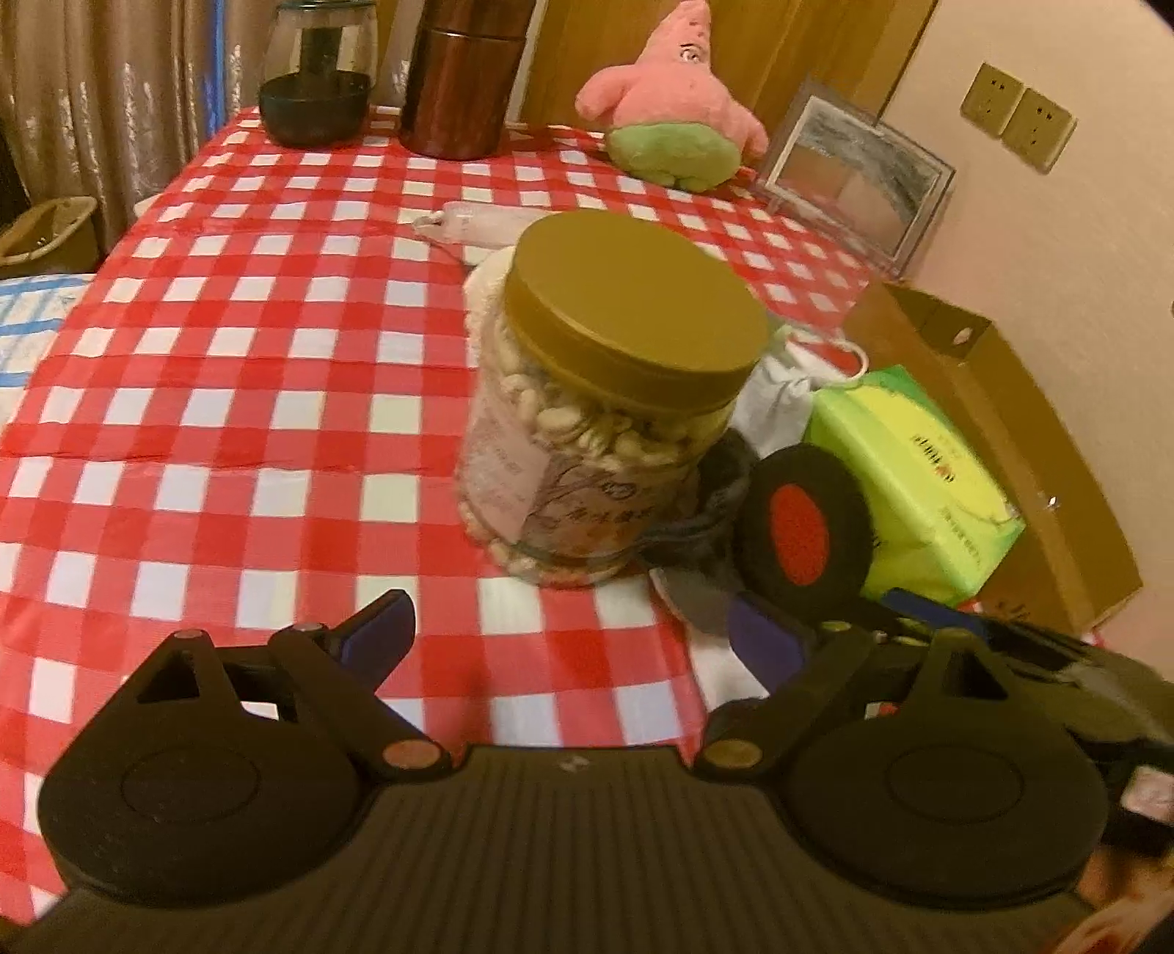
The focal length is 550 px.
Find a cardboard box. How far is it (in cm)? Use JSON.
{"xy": [972, 362], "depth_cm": 48.3}
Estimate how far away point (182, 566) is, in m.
0.199
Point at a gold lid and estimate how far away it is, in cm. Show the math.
Position in the image: (613, 299)
Opposite edges: (515, 255), (749, 372)
Size in the image = √((749 − 515)² + (372 − 255)²) = 262 px
Actual size ≈ 8.2 cm
Depth = focal length × actual size ÷ size in the image = 550 × 8.2 ÷ 262 = 17.2 cm
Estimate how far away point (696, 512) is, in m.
0.226
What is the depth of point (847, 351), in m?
0.432
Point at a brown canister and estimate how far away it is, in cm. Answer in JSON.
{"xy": [467, 57], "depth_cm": 39.9}
